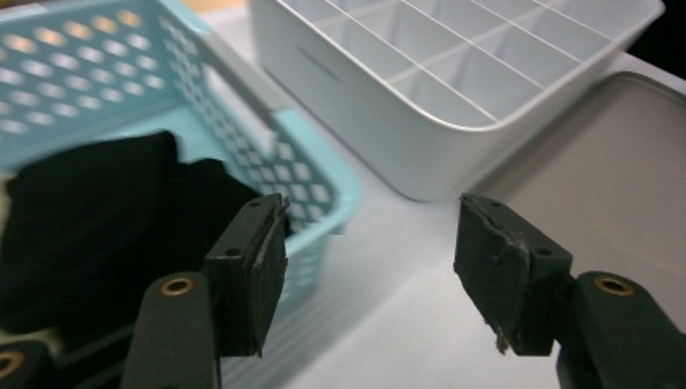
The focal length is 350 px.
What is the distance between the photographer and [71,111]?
236mm

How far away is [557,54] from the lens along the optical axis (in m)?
0.286

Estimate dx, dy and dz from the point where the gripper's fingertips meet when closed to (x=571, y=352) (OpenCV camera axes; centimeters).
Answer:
(3.2, 2.1, -5.0)

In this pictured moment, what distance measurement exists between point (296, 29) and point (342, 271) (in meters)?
0.162

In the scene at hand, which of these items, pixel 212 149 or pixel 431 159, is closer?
pixel 431 159

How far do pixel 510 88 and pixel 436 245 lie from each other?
13.7 centimetres

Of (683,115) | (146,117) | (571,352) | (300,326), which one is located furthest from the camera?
(683,115)

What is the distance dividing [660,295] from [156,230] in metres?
0.297

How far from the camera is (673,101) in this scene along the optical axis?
0.351 meters

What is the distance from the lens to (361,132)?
0.786 ft

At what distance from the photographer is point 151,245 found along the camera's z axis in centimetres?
14.9

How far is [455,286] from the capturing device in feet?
0.705

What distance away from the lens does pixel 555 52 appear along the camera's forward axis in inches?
11.26

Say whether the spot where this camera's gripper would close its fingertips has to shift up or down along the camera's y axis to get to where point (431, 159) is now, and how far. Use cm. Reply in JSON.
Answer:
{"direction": "up", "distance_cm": 2.8}

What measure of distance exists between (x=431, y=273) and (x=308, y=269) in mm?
86

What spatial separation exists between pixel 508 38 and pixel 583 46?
0.244ft

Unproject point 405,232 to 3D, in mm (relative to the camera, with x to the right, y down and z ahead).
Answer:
(42, 25, 234)

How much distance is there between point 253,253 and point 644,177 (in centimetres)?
34.0

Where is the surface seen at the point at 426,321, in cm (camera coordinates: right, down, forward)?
(4.8, 7.2, 20.0)

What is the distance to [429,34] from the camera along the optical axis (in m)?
0.300

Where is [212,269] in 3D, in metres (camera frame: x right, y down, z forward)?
(-0.026, 0.015, 0.069)

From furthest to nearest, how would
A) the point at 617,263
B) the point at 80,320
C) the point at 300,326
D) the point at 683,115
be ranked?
1. the point at 683,115
2. the point at 617,263
3. the point at 300,326
4. the point at 80,320

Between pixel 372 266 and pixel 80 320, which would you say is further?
pixel 372 266

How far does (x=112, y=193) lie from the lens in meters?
0.160

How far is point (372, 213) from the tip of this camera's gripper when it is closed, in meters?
0.127

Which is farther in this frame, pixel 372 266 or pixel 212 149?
pixel 212 149

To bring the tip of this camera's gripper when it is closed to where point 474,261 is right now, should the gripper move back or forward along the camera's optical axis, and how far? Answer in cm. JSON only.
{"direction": "back", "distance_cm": 2.4}
